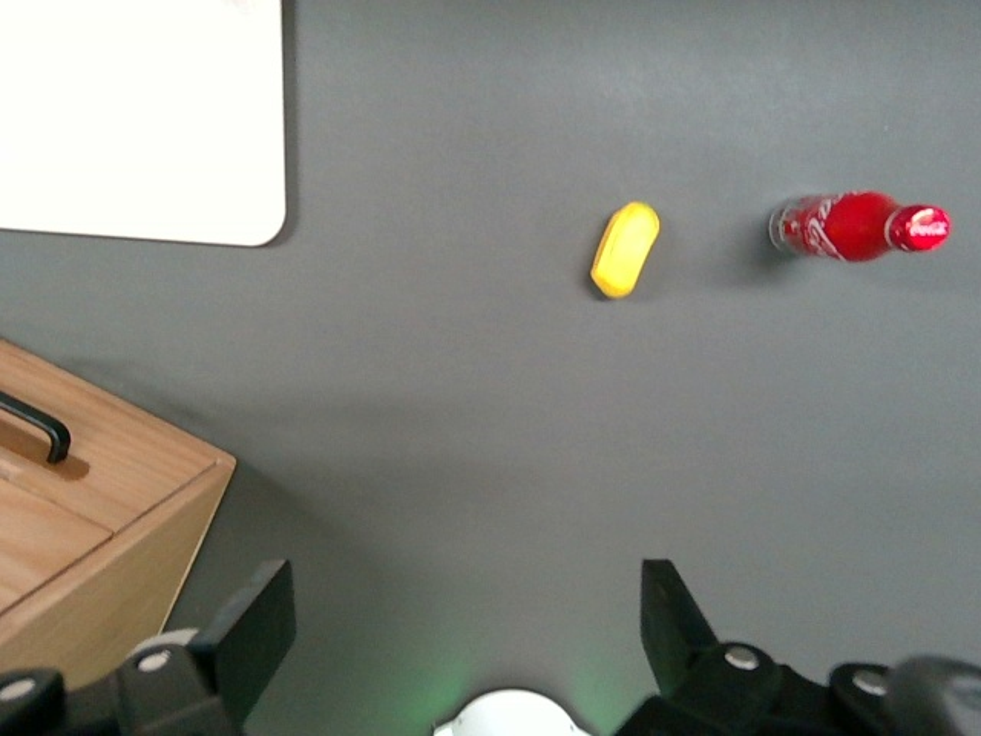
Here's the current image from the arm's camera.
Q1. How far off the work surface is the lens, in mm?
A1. 550 millimeters.

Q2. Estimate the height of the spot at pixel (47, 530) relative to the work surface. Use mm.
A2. 192 millimeters.

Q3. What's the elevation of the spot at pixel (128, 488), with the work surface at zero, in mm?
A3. 119 millimeters.

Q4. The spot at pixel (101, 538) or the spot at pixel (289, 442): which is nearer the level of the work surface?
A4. The spot at pixel (289, 442).

